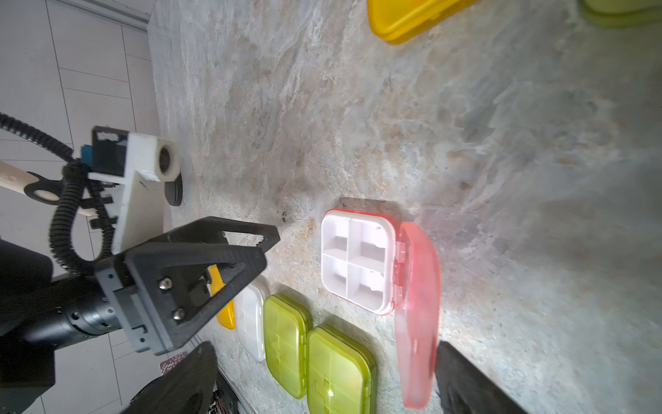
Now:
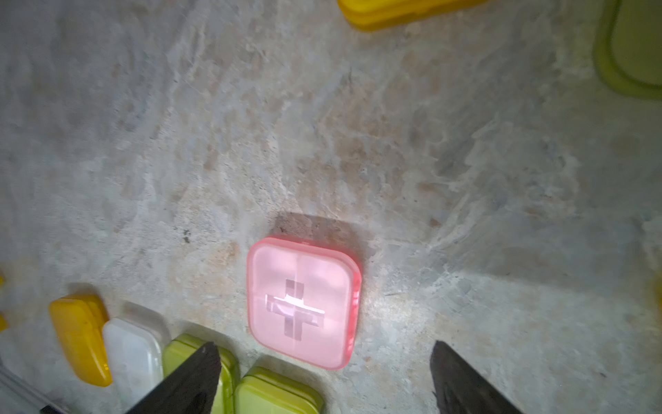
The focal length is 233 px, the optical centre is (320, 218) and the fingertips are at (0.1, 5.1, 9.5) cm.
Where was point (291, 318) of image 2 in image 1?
[346, 274]
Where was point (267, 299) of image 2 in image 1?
[329, 258]
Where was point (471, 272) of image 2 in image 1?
[506, 231]
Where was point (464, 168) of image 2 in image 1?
[489, 131]
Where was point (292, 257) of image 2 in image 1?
[346, 222]
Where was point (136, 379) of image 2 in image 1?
[248, 325]
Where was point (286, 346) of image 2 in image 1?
[344, 297]
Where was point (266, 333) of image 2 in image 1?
[330, 287]
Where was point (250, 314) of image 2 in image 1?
[321, 276]
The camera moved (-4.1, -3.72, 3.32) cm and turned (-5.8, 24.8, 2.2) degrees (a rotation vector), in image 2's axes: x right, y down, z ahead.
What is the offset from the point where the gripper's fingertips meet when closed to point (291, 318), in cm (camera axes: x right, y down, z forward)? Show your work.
Match in image 1: (346, 274)
Lens distortion: small
Without the rotation = (346, 274) rotated by (5.8, -24.8, -2.2) degrees = (245, 252)
Disparity in y = 252 - 318 = -66 px
Pixels from centre = 252 - 218 = 34 px
Depth = (focal length · move down - pixels from centre · move ahead) / disparity = (233 · (-3.72) - 34 · 3.32) / (-66) = (-866.76 - 112.88) / (-66) = -979.64 / (-66) = 14.8 cm
Right of the camera ≈ -1.9 cm
Down from the camera ≈ 5.9 cm
From the fingertips = (right, down, depth) - fingertips = (-1.9, 5.9, 14.8) - (0.1, 5.1, 9.5) = (-2.0, 0.8, 5.3) cm
Between the fingers? no
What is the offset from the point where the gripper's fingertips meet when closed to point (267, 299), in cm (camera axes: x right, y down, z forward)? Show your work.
Match in image 1: (329, 258)
Lens distortion: small
Without the rotation = (329, 258) rotated by (5.8, -24.8, -2.2) degrees = (225, 238)
Disparity in y = 238 - 299 = -61 px
Pixels from centre = 238 - 218 = 20 px
Depth = (focal length · move down - pixels from centre · move ahead) / disparity = (233 · (-3.72) - 20 · 3.32) / (-61) = (-866.76 - 66.4) / (-61) = -933.16 / (-61) = 15.3 cm
Right of the camera ≈ -3.5 cm
Down from the camera ≈ 4.9 cm
From the fingertips = (right, down, depth) - fingertips = (-3.5, 4.9, 15.3) - (0.1, 5.1, 9.5) = (-3.6, -0.2, 5.8) cm
Between the fingers? no
